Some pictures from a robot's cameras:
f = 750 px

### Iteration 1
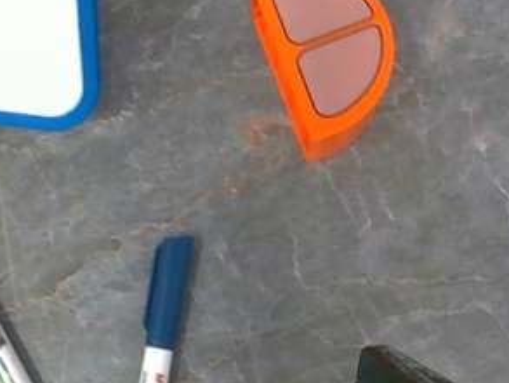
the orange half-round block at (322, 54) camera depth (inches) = 10.4

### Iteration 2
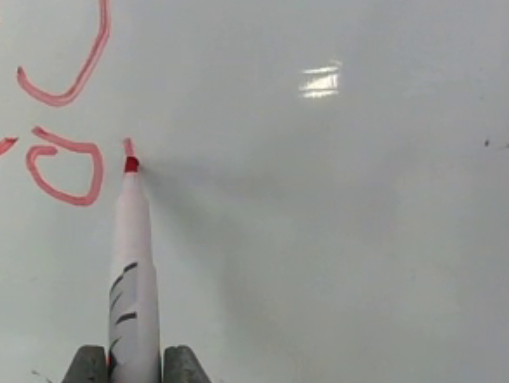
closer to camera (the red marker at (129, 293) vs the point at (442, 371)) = red marker at (129, 293)
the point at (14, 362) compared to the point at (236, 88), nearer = point at (236, 88)
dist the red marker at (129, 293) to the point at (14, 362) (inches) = 4.0

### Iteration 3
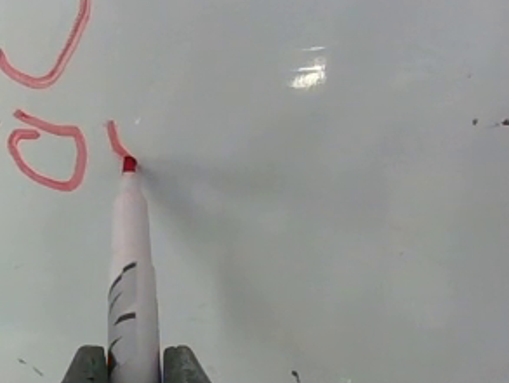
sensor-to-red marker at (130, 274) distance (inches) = 6.0

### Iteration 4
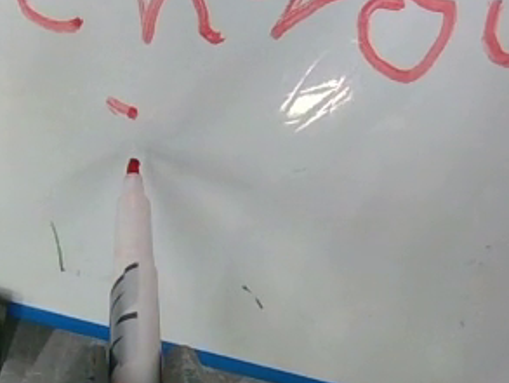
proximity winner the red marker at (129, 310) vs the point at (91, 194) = red marker at (129, 310)
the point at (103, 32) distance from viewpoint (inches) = 6.8
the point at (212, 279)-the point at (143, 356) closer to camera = point at (143, 356)
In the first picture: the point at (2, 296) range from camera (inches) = 11.0
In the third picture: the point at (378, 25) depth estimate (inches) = 6.3
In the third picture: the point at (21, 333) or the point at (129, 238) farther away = point at (21, 333)
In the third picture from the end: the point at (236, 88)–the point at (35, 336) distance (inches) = 4.1
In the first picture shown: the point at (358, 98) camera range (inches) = 10.3
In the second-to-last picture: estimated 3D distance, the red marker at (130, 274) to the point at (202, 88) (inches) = 1.8
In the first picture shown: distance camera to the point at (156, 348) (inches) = 10.4
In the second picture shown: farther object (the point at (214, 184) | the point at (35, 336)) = point at (35, 336)
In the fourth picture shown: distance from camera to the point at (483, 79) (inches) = 6.8
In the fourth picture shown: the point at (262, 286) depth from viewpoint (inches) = 8.3
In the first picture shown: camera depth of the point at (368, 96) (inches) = 10.3
